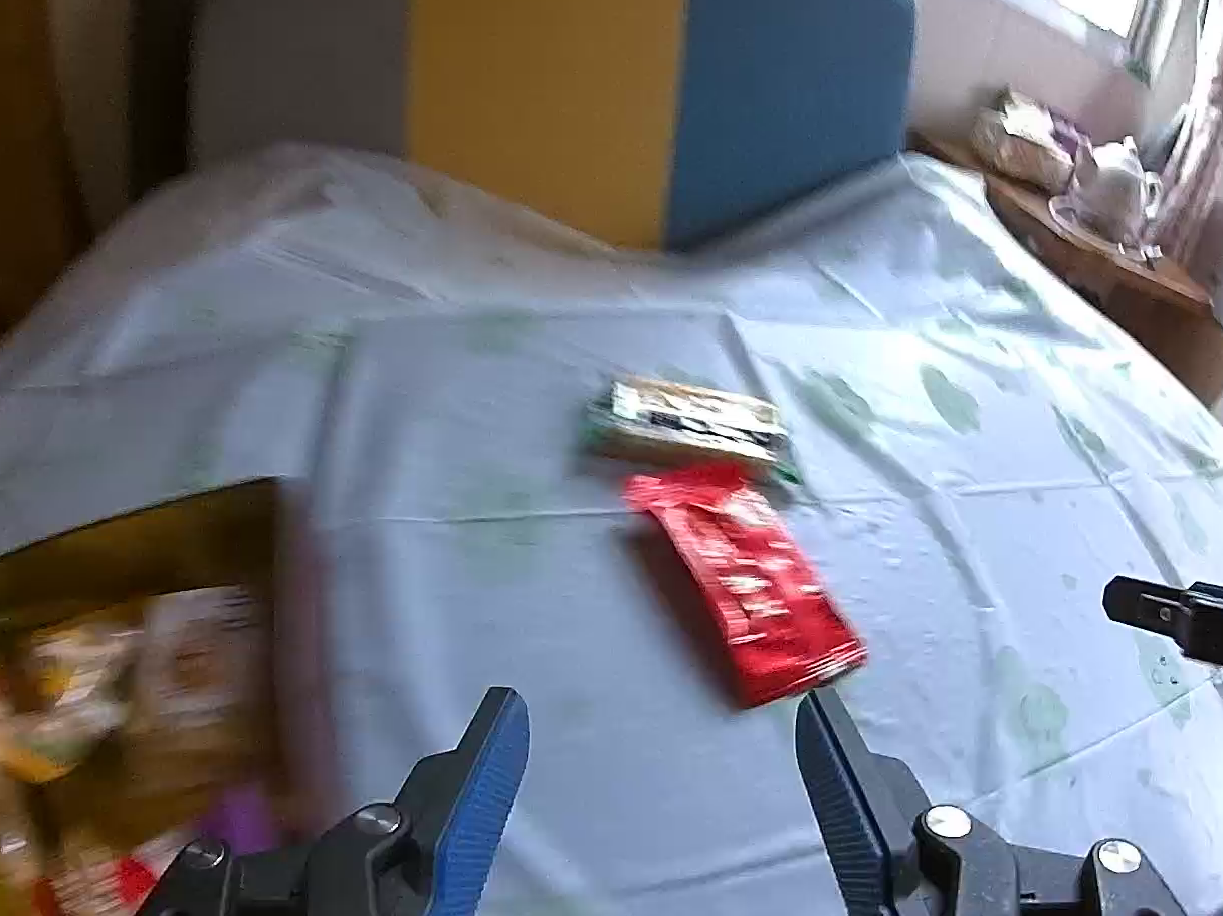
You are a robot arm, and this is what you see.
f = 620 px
Operator: Scanning the photo from top to bottom, which of the green-edged biscuit pack or the red snack packet seen at [743, 585] would you reach last?
Robot: The red snack packet.
Operator: If the robot must leave behind whichever item appears nearer the top of the photo, which of the red snack packet seen at [743, 585] or the green-edged biscuit pack does it take?
Robot: The red snack packet.
